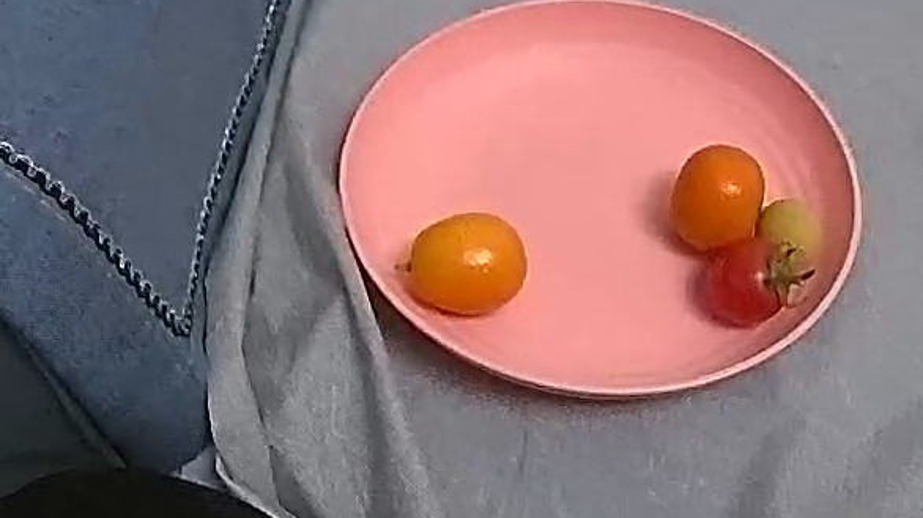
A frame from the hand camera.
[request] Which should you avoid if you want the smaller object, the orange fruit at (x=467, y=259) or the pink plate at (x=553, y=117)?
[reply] the pink plate
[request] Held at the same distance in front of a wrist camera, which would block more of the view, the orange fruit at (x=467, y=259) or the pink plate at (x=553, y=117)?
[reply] the pink plate
